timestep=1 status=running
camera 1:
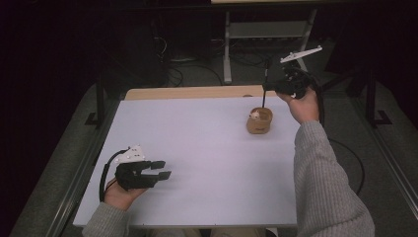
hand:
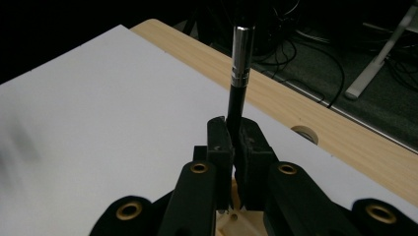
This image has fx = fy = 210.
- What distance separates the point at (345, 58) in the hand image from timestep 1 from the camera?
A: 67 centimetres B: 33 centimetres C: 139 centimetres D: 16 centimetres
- C: 139 centimetres
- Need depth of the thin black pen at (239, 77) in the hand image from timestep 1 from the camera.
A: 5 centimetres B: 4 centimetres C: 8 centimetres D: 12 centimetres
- C: 8 centimetres
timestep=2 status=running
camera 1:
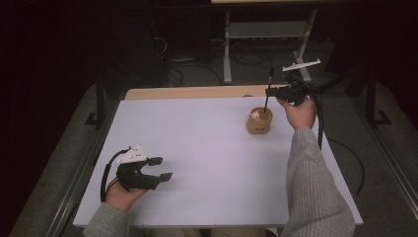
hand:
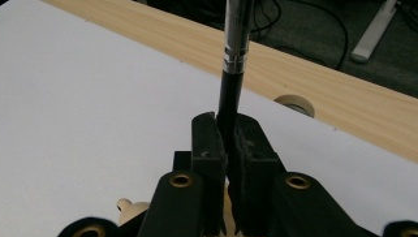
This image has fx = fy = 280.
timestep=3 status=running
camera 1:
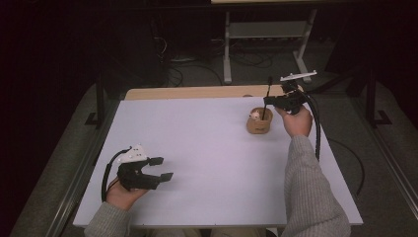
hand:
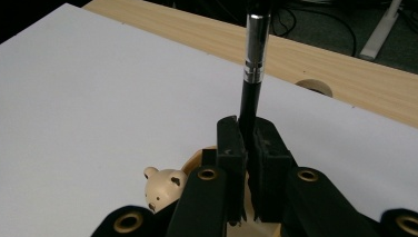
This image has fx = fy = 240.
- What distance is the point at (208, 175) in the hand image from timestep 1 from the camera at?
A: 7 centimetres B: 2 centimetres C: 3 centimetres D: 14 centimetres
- A: 7 centimetres
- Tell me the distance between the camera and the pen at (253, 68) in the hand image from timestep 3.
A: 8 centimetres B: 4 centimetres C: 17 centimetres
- A: 8 centimetres
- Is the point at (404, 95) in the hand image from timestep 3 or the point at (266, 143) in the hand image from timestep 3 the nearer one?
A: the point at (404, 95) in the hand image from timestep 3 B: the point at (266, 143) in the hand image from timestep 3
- B: the point at (266, 143) in the hand image from timestep 3
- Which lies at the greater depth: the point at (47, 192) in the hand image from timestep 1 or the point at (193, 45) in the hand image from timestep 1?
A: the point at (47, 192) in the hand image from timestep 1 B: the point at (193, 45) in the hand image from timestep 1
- B: the point at (193, 45) in the hand image from timestep 1
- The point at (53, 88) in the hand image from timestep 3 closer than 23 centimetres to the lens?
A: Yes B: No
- B: No
